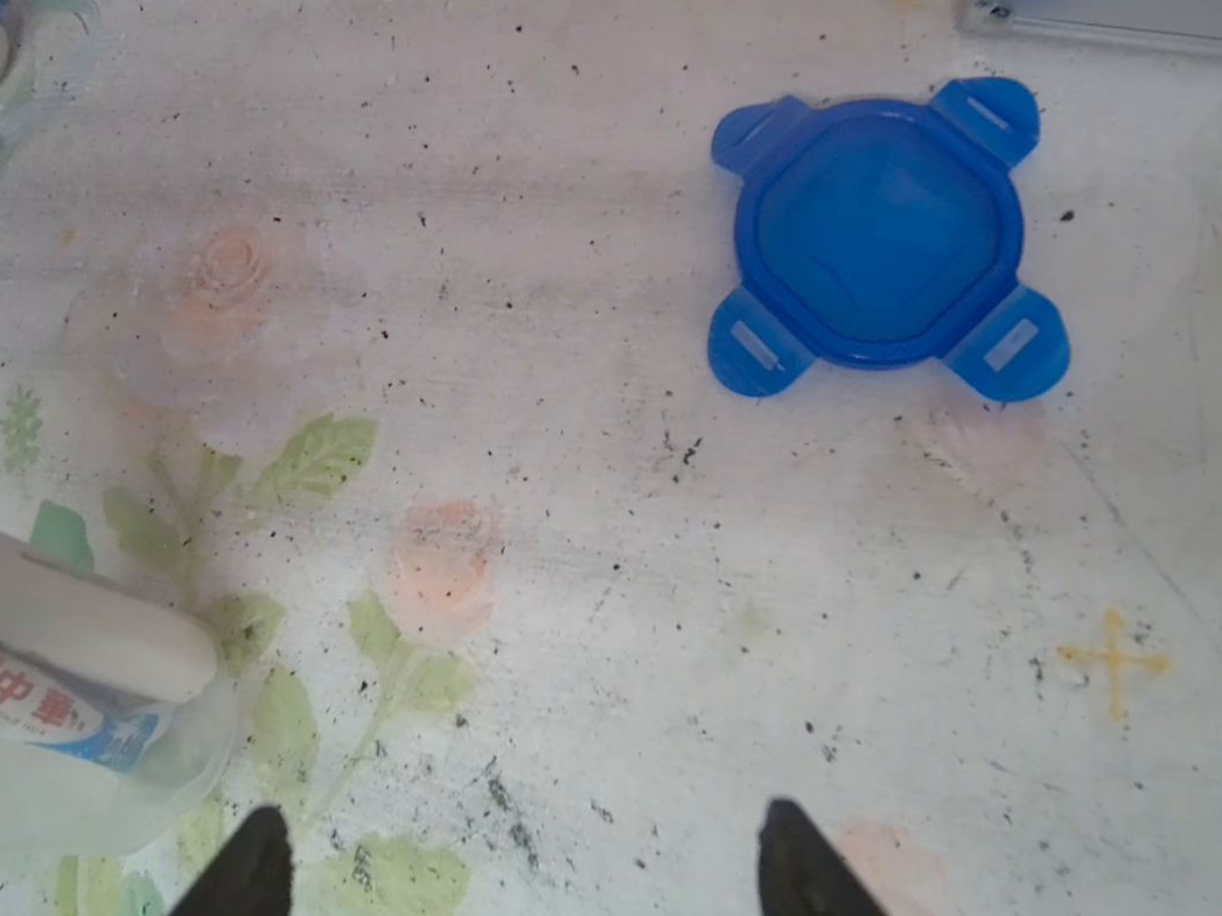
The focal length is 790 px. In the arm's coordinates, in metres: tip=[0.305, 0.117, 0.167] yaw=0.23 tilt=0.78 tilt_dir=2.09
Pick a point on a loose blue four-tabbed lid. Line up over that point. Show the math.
Loose blue four-tabbed lid: pixel (885, 242)
Going straight down, the gripper lands at: (661, 708)
Offset right in the picture ~ 0.077 m
Offset up in the picture ~ 0.134 m
Picture right, in the arm's axes = (cos(yaw), sin(yaw)) = (cos(0.23), sin(0.23)) = (0.974, 0.228)
Picture up, in the arm's axes = (-sin(yaw), cos(yaw)) = (-0.228, 0.974)
Move = offset right * picture right + offset up * picture up = 0.077 * (0.974, 0.228) + 0.134 * (-0.228, 0.974) = (0.044, 0.148) m
Goal = tip + move = (0.305, 0.117) + (0.044, 0.148) = (0.349, 0.265) m
Length of the move = sqrt(0.044**2 + 0.148**2) = 0.154 m
Lined up to begin with (within 0.02 m)? 0.154 >= 0.02, so no
